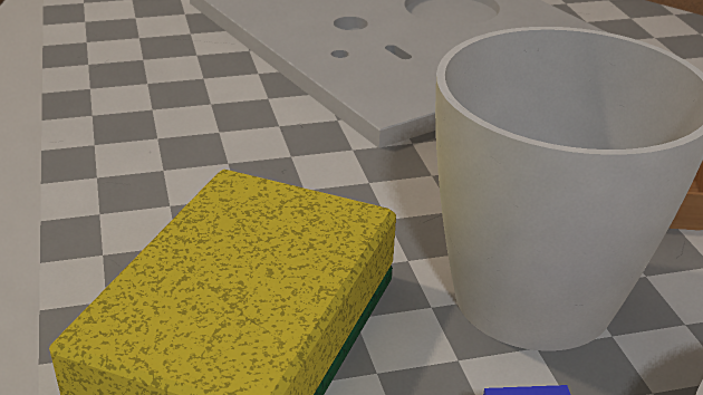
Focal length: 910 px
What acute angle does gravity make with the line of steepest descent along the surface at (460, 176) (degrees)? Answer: 7
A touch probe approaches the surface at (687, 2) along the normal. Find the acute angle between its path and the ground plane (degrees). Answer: 0
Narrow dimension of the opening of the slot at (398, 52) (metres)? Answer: 0.006
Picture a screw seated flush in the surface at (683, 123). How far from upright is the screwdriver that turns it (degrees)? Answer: 84
